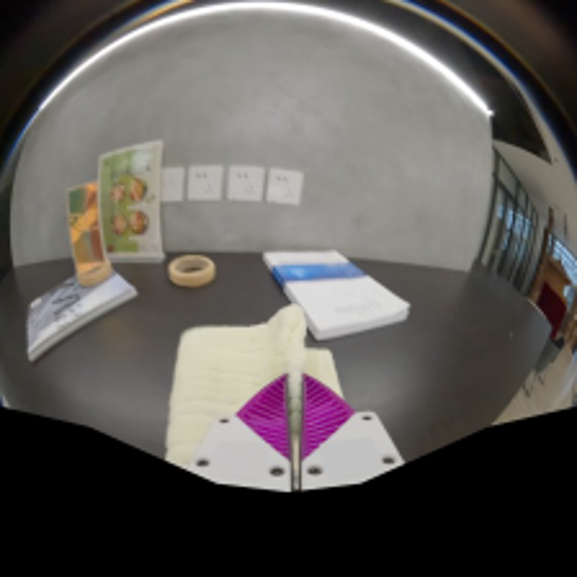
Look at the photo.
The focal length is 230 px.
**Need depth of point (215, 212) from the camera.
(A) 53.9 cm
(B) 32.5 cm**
(A)

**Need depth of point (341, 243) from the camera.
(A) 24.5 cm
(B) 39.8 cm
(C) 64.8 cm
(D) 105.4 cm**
(C)

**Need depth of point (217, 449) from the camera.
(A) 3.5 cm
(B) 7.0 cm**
(B)

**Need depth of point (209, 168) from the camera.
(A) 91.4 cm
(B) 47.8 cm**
(B)

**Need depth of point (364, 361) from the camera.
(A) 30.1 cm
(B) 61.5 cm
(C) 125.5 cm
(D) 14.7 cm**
(A)

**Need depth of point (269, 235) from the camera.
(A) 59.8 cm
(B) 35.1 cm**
(A)

